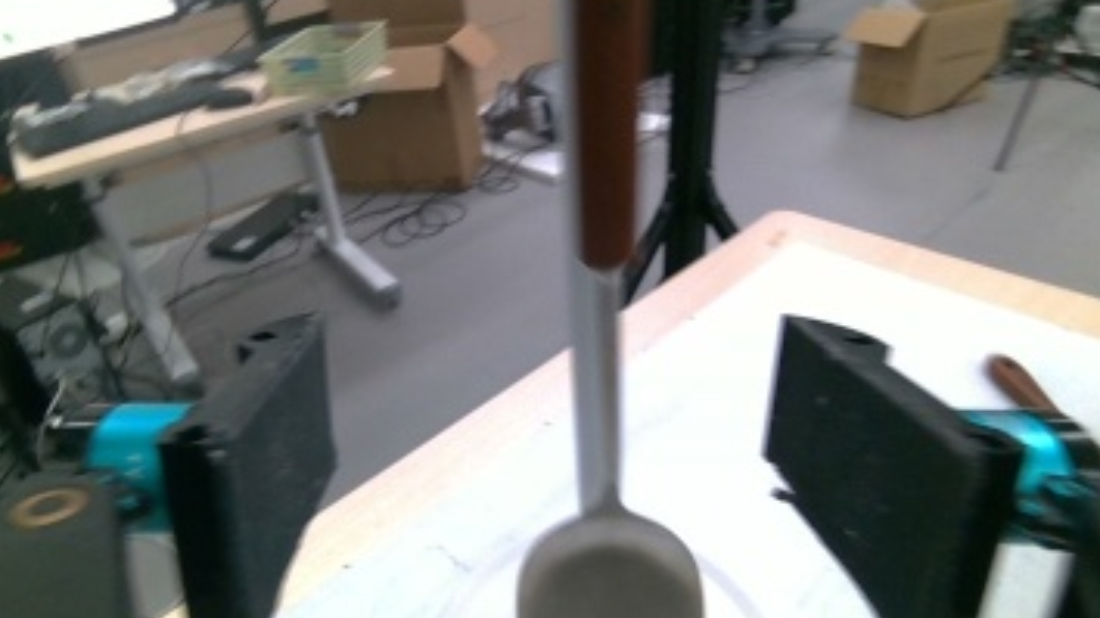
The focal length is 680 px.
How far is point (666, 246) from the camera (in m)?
1.680
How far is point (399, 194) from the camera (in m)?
2.543
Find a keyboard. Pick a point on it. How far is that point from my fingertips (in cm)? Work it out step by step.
Where the fingertips would meet: pixel (542, 369), depth ≈ 11.4 cm
Keyboard: pixel (51, 131), depth ≈ 141.1 cm
Forward = object depth - fingertip depth = 141.1 - 11.4 = 129.7 cm
Right of the fingertips ≈ -92.4 cm
Down from the fingertips ≈ -41.4 cm
Total distance = √(forward² + right² + down²) = √(129.7² + (-92.4)² + (-41.4)²) = 164.5 cm
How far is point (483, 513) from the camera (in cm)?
50.1
